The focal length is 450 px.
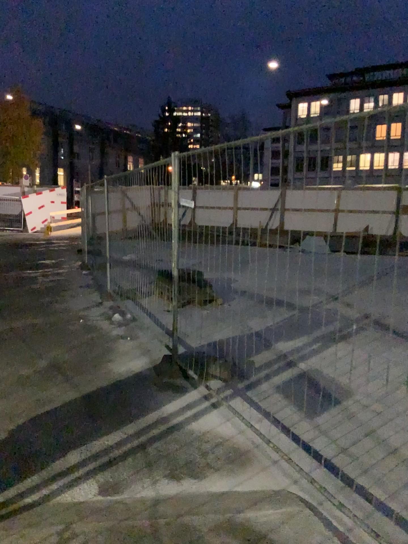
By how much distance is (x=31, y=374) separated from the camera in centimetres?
400

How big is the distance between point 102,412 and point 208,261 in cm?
136

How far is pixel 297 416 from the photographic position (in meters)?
3.32

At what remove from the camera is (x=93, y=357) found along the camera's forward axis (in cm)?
440

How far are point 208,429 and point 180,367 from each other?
3.20 feet

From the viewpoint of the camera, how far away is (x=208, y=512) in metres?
2.23

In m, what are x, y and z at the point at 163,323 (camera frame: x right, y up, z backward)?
(-0.39, -0.56, -4.44)

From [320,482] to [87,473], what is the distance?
131cm

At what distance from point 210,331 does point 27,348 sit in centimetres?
227

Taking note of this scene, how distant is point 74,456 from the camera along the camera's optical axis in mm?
2744

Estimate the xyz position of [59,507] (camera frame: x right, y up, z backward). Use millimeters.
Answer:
(-722, -1215, -2270)

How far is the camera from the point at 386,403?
3475mm

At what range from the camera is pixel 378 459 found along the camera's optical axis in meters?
2.76

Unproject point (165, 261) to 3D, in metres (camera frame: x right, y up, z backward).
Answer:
(-0.38, 0.05, -4.57)

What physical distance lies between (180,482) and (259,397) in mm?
1232

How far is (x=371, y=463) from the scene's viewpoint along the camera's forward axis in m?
2.71

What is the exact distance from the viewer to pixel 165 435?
3.00 metres
